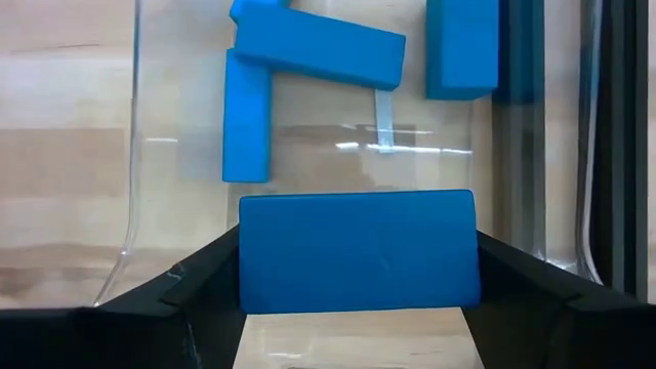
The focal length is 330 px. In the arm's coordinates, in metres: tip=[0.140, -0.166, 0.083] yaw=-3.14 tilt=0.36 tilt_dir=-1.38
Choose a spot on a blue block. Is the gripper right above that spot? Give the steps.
Blue block: pixel (360, 251)
Where the gripper would land: (358, 238)
Error right in the image ≈ 0.000 m
Error up in the image ≈ 0.002 m
Image right, in the arm's axes = (cos(yaw), sin(yaw)) = (cos(-3.14), sin(-3.14)) = (-1.000, -0.002)
Image up, in the arm's axes = (-sin(yaw), cos(yaw)) = (0.002, -1.000)
Move = error right * image right + error up * image up = 0.000 * (-1.000, -0.002) + 0.002 * (0.002, -1.000) = (0.000, -0.002) m
Target = tip + move = (0.140, -0.166) + (0.000, -0.002) = (0.140, -0.168) m
Distance to move = sqrt(0.000^2 + (-0.002)^2) = 0.002 m
Lined up (within 0.02 m)? 0.002 < 0.02, so yes
